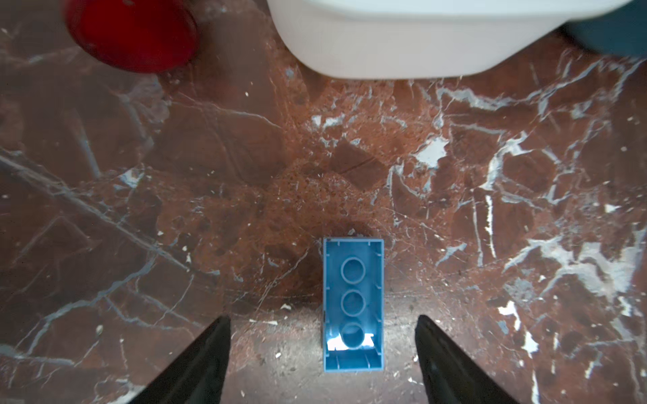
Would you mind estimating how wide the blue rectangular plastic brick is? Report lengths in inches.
1.2
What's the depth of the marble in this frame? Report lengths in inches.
5.0
